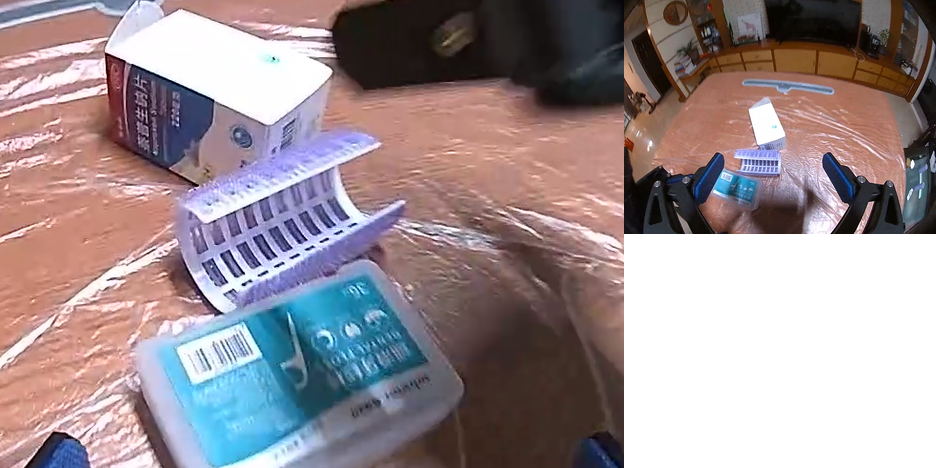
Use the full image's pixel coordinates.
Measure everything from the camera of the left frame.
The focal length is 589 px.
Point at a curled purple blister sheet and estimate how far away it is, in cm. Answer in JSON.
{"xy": [286, 224], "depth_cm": 20.7}
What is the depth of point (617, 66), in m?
0.063
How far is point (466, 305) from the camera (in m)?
0.219
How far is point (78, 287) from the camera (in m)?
0.193
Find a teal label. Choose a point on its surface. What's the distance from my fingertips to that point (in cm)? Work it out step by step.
Where the fingertips would meet: pixel (326, 440), depth ~ 13.1 cm
Teal label: pixel (295, 396), depth ~ 15.5 cm
Forward = object depth - fingertip depth = 15.5 - 13.1 = 2.4 cm
Right of the fingertips ~ -0.8 cm
Down from the fingertips ~ -0.6 cm
Total distance = sqrt(forward**2 + right**2 + down**2) = sqrt(2.4**2 + (-0.8)**2 + (-0.6)**2) = 2.6 cm
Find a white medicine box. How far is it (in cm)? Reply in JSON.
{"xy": [219, 91], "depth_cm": 20.1}
